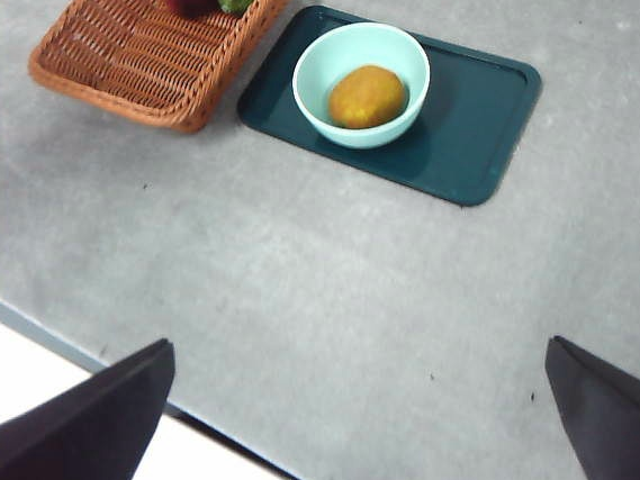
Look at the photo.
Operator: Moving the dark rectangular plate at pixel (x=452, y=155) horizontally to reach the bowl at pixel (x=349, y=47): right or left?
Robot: Left
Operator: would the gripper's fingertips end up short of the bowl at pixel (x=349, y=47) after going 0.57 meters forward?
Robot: No
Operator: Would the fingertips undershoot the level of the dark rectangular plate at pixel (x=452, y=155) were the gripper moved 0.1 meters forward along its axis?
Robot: Yes
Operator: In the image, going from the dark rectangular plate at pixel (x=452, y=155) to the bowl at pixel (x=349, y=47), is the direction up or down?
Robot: Up
